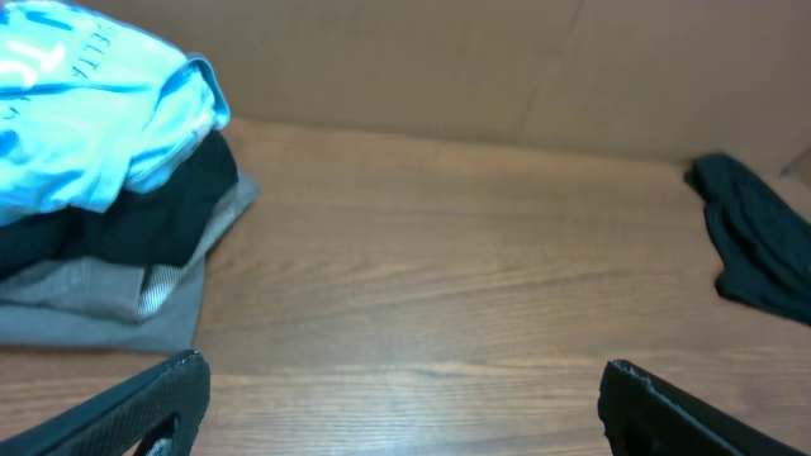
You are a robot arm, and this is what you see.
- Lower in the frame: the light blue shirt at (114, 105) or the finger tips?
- The finger tips are lower in the frame.
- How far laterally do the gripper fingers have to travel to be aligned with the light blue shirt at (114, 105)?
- 24.1cm to the left to line up with the light blue shirt at (114, 105).
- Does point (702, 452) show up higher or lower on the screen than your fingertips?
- Point (702, 452) is lower in the 2D image.
